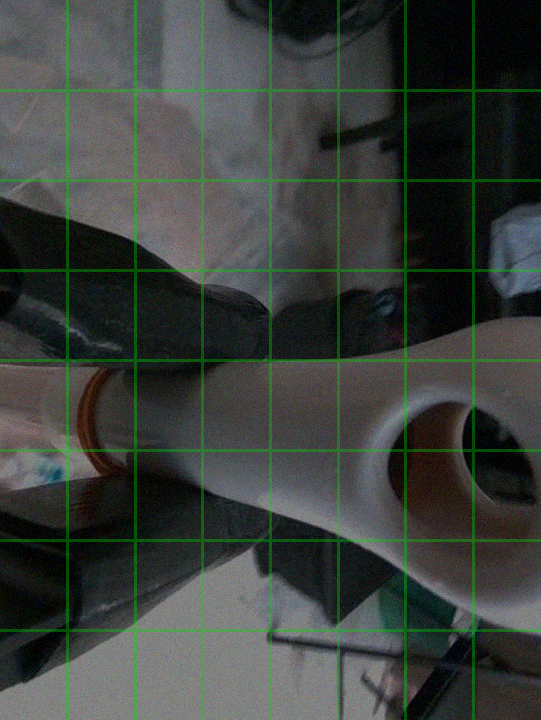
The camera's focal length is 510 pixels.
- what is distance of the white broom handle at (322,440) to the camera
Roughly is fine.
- 6cm.
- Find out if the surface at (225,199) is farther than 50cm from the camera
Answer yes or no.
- Yes.
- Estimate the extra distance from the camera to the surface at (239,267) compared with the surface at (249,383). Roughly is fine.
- 95cm.
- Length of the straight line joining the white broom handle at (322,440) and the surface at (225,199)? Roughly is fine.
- 98cm.
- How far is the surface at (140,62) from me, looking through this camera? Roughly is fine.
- 85cm.
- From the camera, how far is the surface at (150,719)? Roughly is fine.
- 98cm.
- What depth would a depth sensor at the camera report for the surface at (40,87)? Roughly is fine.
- 76cm.
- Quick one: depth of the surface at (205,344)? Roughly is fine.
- 7cm.
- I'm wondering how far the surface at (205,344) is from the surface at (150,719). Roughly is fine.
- 118cm.
